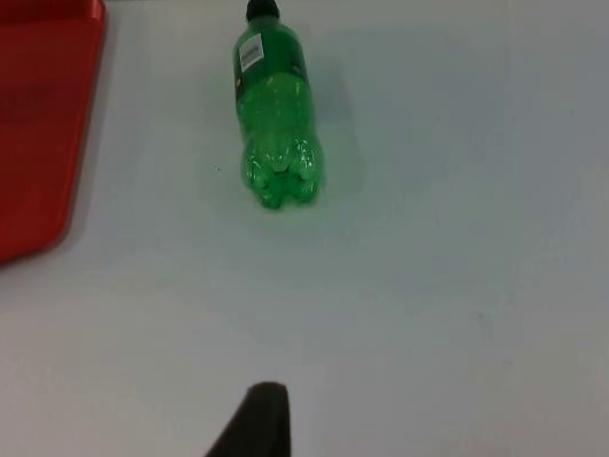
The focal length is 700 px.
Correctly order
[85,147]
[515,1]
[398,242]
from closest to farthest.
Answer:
[398,242] → [85,147] → [515,1]

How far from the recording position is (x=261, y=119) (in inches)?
21.05

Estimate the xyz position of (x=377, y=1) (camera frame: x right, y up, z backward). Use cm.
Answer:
(7.4, 23.1, -71.9)

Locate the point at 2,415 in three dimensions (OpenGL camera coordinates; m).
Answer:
(-0.189, -0.117, -0.446)

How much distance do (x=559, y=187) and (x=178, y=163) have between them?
0.992ft

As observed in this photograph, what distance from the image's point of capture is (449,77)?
62.4cm

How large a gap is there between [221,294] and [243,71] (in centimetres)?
19.8

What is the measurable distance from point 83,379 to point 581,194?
0.373 m

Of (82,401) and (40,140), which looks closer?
(82,401)

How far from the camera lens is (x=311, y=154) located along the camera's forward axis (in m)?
0.520

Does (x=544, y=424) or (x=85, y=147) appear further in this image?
(x=85, y=147)

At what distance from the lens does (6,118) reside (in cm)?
64.7

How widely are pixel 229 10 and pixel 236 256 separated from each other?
334mm

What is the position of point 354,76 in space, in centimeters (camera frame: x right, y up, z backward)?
(4.6, 13.9, -64.0)

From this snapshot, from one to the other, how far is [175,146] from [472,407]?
0.332 m

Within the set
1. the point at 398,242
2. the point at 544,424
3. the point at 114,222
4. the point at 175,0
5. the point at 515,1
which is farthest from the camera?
the point at 175,0

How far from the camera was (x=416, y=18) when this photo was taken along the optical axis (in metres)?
0.690

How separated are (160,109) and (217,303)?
0.759 ft

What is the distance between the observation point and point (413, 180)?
54.4cm

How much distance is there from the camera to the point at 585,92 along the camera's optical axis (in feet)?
1.938

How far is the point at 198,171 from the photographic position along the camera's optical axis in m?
0.577

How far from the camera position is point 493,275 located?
0.475 m

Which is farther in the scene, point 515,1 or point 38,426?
point 515,1
